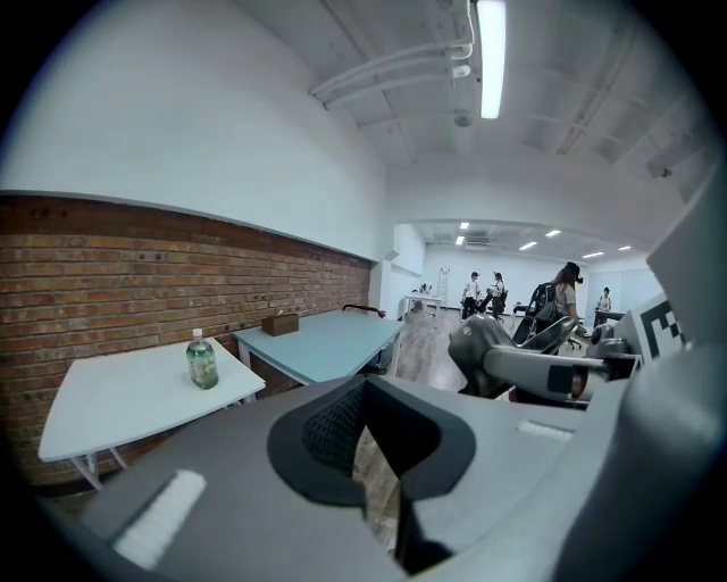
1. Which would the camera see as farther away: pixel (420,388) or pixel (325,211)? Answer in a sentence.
Of pixel (420,388) and pixel (325,211), the one farther from the camera is pixel (325,211).
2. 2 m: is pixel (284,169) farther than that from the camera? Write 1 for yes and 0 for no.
0
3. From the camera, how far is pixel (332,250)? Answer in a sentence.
The depth of pixel (332,250) is 1.75 m.
